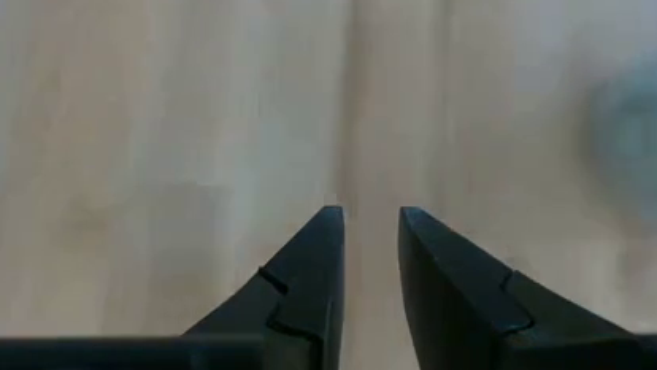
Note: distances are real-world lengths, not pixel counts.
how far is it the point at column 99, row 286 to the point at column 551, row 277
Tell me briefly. Somewhere around 18.7 centimeters.
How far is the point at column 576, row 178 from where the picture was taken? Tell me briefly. Around 23.1 centimeters.
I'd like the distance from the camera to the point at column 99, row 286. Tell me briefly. Maybe 20.5 centimeters.
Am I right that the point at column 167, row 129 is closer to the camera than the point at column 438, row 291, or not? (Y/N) N
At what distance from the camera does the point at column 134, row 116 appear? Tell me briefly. Around 21.2 centimeters.
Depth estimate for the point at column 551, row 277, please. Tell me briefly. Close to 22.6 centimeters.
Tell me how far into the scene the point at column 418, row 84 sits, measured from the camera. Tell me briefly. It's roughly 22.7 centimeters from the lens.
